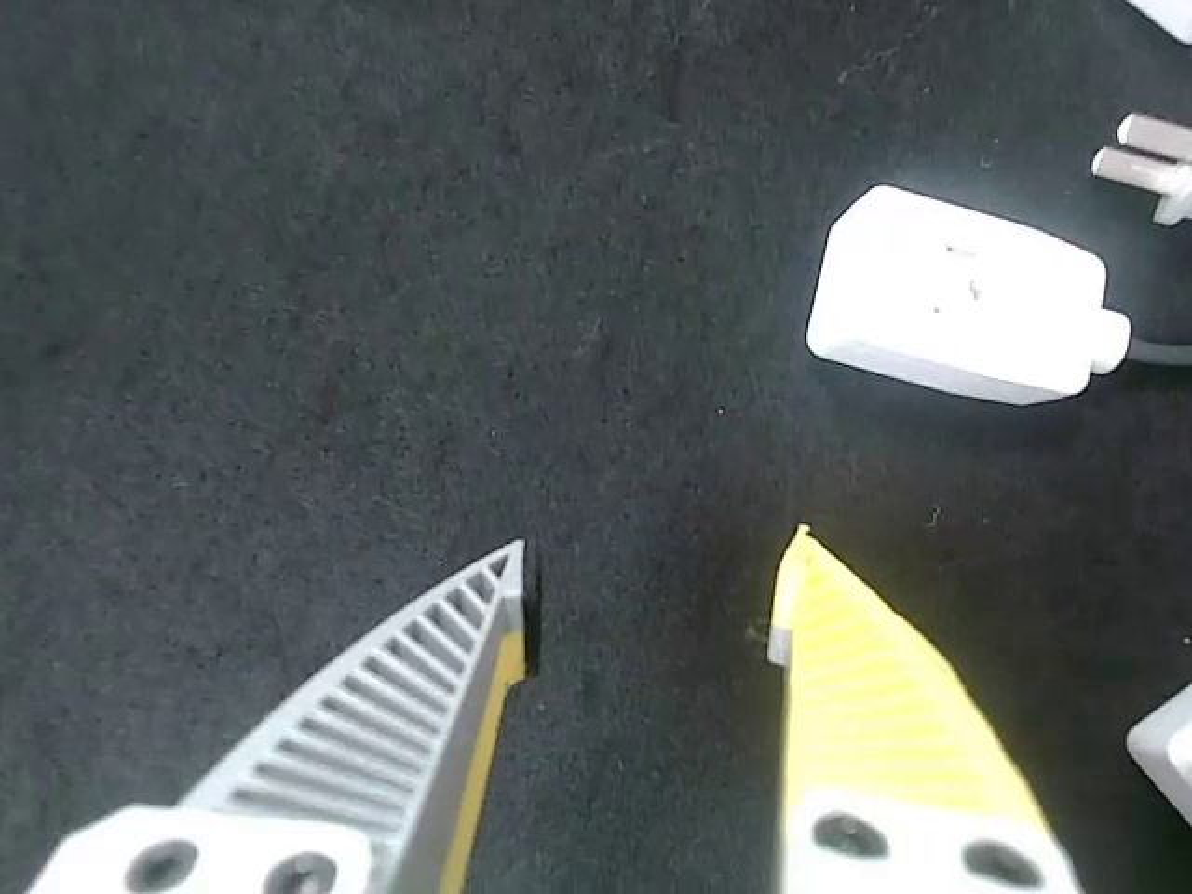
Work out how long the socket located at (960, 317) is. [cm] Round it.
~6 centimetres.
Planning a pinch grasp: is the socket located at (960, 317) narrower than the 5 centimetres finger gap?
Yes.
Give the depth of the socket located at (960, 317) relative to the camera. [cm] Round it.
~15 centimetres.
